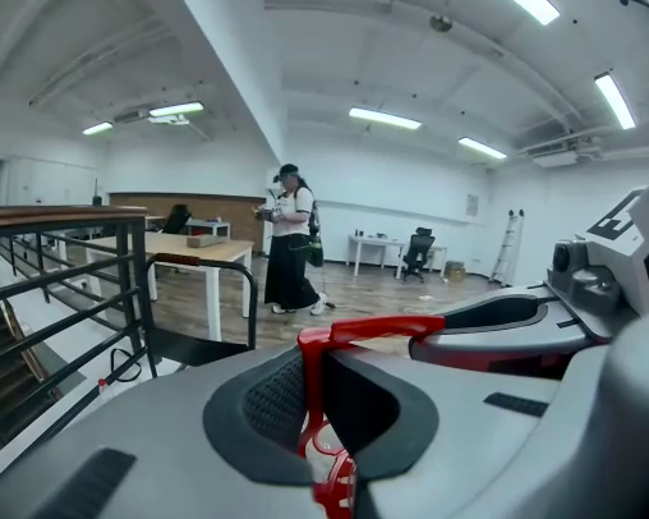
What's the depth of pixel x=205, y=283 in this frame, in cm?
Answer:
240.0 cm
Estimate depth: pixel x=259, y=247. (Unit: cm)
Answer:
444.4 cm
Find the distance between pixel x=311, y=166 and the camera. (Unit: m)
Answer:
4.021 m
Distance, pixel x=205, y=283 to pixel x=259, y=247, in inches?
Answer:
84.4 in
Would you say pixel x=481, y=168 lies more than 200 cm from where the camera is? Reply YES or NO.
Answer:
YES
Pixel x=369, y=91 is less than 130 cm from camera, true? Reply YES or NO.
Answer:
NO
